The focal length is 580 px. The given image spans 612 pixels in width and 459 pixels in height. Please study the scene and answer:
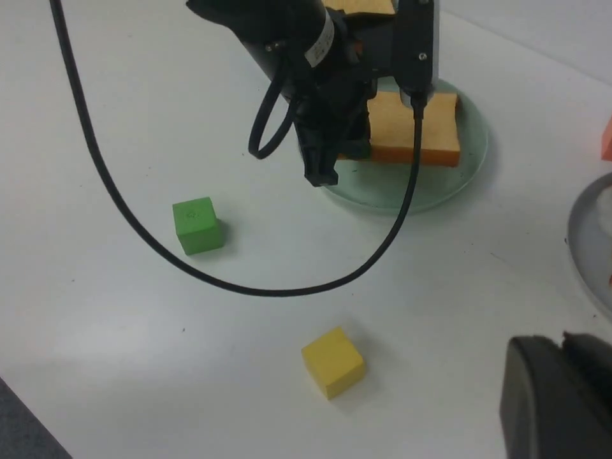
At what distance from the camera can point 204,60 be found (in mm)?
680

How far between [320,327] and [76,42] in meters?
0.48

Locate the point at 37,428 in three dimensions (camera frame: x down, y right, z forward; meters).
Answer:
(0.170, -0.228, 0.499)

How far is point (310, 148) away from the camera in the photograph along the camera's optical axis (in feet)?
1.49

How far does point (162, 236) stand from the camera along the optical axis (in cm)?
54.8

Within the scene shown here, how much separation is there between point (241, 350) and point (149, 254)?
0.13 metres

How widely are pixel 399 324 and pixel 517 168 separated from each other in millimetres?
206

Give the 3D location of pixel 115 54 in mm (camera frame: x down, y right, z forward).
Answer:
(-206, -224, 697)

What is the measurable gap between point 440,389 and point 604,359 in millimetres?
373

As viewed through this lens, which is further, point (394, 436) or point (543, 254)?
point (543, 254)

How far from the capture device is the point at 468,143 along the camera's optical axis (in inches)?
22.66

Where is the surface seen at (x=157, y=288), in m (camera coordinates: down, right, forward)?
(0.052, -0.131, 0.517)

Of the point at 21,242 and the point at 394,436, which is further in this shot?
the point at 21,242

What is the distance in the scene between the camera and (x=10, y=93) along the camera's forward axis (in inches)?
26.42

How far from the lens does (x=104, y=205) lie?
573 millimetres

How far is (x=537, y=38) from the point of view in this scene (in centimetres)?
64.5

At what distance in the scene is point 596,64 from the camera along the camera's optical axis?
2.022 feet

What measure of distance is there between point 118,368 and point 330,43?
0.31 meters

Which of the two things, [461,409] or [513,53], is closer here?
[461,409]

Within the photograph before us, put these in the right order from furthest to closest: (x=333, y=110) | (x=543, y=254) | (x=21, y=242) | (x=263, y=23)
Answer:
(x=21, y=242), (x=543, y=254), (x=333, y=110), (x=263, y=23)

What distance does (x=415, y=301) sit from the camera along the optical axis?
49.1 centimetres

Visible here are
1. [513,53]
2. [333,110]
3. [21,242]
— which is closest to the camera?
[333,110]

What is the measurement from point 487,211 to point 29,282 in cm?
42.3
